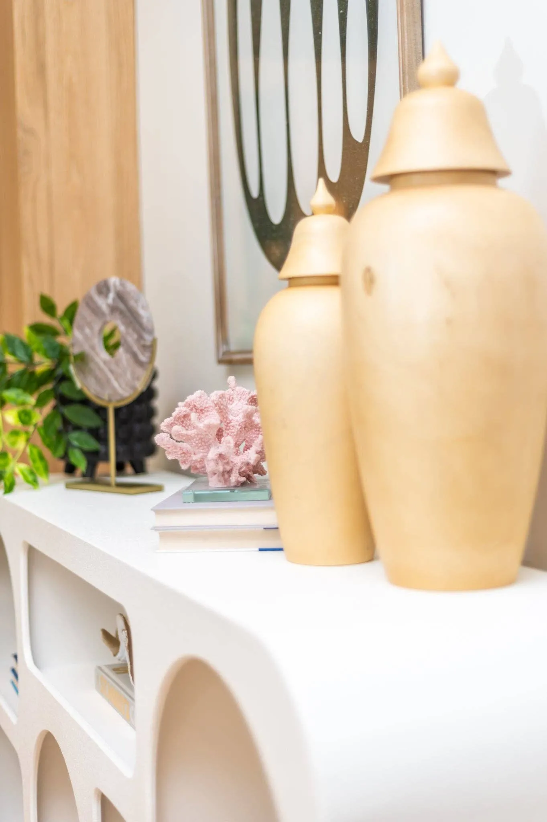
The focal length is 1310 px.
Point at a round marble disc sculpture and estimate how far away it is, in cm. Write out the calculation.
Position in the image: (116, 367)
Edge pixels: (112, 491), (114, 277)
Size in the image = sqrt((114 - 112)^2 + (491 - 277)^2) = 214 px
Actual size ≈ 41.0 cm
Depth = focal length * actual size / size in the image = 1310 * 41.0 / 214 = 251.0 cm
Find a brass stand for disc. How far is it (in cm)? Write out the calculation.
Position in the image: (112, 481)
Edge pixels: (108, 492), (153, 341)
Size in the image = sqrt((153 - 108)^2 + (492 - 341)^2) = 158 px
Actual size ≈ 29.9 cm
Depth = focal length * actual size / size in the image = 1310 * 29.9 / 158 = 247.9 cm
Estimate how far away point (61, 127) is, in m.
3.097
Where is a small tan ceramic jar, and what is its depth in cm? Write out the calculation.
Position in the image: (310, 400)
Edge pixels: (320, 183), (320, 561)
Size in the image = 561 - 183 = 378 px
Actual size ≈ 44.0 cm
Depth = focal length * actual size / size in the image = 1310 * 44.0 / 378 = 152.5 cm
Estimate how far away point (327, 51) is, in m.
2.000
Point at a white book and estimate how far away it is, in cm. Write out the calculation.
Position in the image: (220, 538)
Edge pixels: (159, 538), (279, 538)
Size in the image = 279 - 159 = 120 px
Actual size ≈ 15.3 cm
Depth = focal length * actual size / size in the image = 1310 * 15.3 / 120 = 167.0 cm
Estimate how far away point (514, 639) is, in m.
1.282
